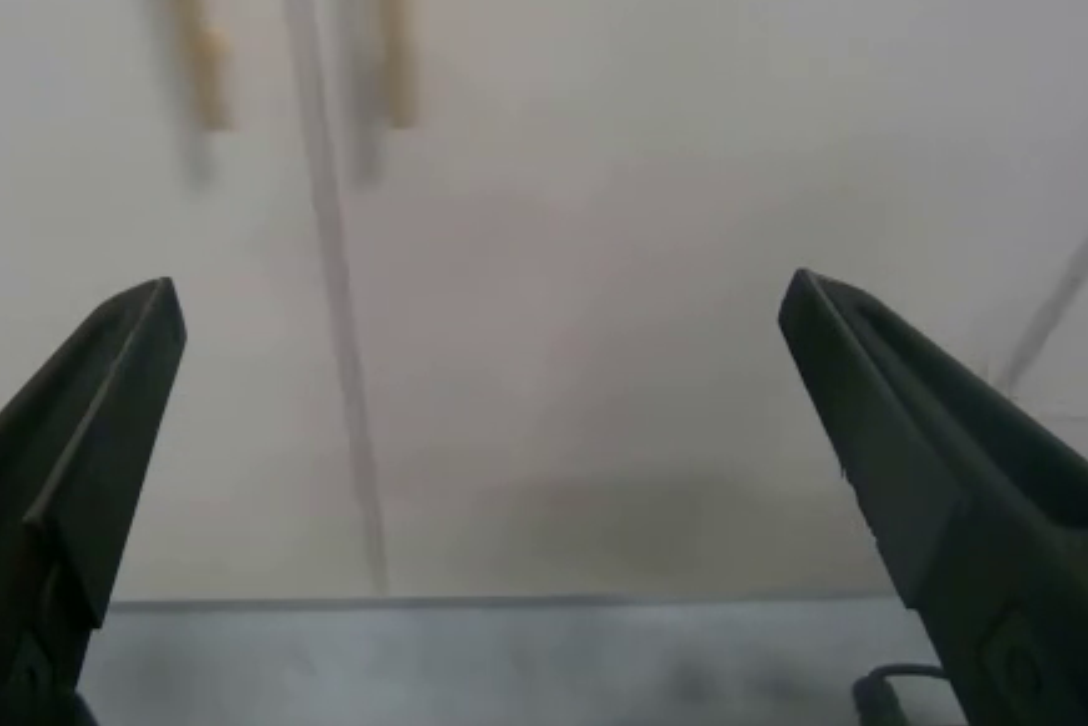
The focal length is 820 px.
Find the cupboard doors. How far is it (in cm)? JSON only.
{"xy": [630, 250], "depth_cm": 43.9}
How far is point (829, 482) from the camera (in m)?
0.604
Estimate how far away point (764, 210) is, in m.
0.422
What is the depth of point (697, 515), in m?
0.632
